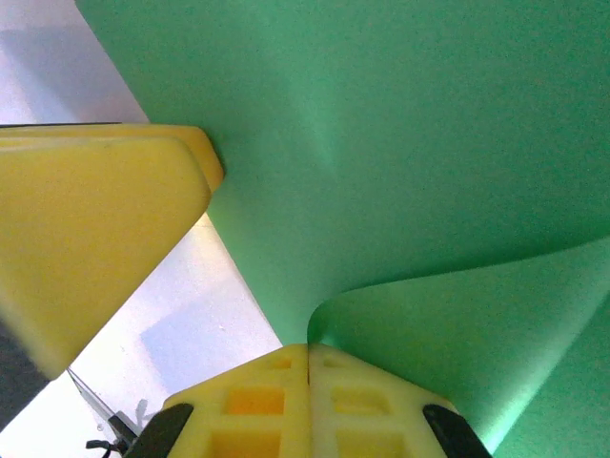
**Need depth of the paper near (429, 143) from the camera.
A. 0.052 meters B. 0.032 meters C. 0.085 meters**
A.

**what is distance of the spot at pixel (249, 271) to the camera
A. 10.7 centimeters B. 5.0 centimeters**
A.

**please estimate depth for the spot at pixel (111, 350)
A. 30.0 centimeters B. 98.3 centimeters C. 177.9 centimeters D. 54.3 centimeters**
A.

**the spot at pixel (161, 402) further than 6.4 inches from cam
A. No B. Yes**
B.

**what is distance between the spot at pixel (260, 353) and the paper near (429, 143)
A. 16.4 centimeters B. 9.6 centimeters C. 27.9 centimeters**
B.

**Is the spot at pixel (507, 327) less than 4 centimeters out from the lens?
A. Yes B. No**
B.

